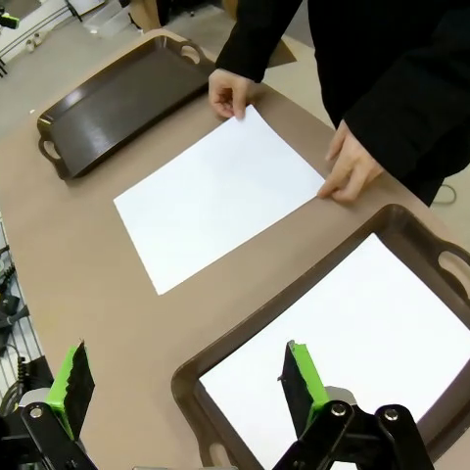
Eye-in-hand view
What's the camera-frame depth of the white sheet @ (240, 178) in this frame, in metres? The estimated depth of the white sheet @ (240, 178) from the camera is 0.548 metres.
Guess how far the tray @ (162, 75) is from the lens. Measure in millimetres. The camera is separated from the tray @ (162, 75) by 737 millimetres.
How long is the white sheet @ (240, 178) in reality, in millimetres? Measured along its longest side, the white sheet @ (240, 178) is about 298 millimetres.
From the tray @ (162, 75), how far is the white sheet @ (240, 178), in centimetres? A straight line from the tray @ (162, 75) to the white sheet @ (240, 178) would be 36.4 centimetres long.
